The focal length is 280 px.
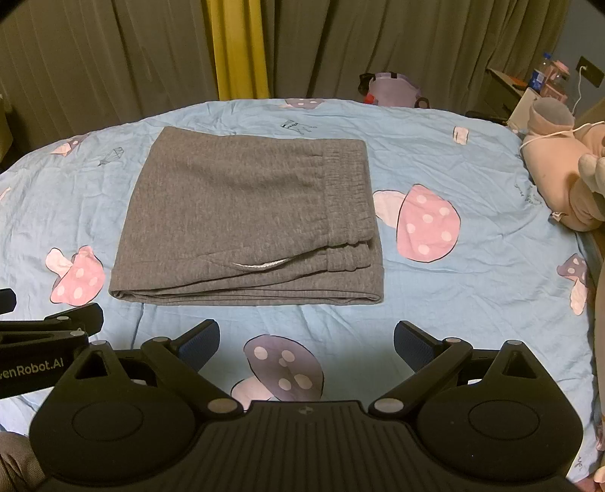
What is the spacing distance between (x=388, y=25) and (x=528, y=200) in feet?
3.150

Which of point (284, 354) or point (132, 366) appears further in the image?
point (284, 354)

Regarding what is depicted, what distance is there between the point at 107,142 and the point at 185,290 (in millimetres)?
474

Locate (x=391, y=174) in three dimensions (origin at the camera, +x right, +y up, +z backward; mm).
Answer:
(139, 132, -429)

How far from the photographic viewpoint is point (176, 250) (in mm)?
292

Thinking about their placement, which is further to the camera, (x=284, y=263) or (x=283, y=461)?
(x=284, y=263)

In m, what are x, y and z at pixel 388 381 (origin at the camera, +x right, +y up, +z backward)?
(0.090, -0.137, -0.276)

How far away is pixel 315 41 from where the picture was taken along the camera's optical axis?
3.011ft

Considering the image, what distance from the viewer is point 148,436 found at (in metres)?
0.038

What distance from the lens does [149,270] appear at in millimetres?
281

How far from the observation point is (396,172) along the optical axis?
1.414ft

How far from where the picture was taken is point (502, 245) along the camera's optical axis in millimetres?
363

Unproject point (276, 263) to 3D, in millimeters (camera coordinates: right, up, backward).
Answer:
(-30, -7, -285)

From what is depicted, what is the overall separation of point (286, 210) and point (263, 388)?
19.7cm

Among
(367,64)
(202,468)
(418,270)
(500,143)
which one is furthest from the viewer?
(367,64)

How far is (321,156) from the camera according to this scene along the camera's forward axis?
334 millimetres

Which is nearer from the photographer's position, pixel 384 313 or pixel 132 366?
pixel 132 366

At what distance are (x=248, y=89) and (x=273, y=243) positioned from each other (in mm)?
1077

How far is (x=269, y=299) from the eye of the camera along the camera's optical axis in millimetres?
309

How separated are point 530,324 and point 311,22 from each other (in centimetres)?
121.1

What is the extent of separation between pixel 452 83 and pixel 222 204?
129.0cm

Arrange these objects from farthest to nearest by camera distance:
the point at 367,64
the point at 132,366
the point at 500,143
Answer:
the point at 367,64 > the point at 500,143 > the point at 132,366

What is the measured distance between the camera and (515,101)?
2.579 ft
